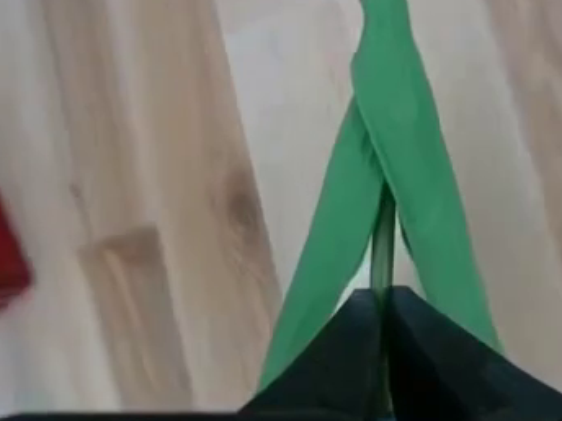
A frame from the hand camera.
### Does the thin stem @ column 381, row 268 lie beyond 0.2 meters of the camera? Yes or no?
no

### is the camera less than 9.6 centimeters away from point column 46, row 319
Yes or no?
no

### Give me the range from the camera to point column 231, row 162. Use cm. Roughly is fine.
19 centimeters

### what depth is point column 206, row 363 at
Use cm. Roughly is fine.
19 centimeters

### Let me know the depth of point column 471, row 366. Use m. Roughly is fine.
0.07 meters

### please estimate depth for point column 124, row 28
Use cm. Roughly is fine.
21 centimeters

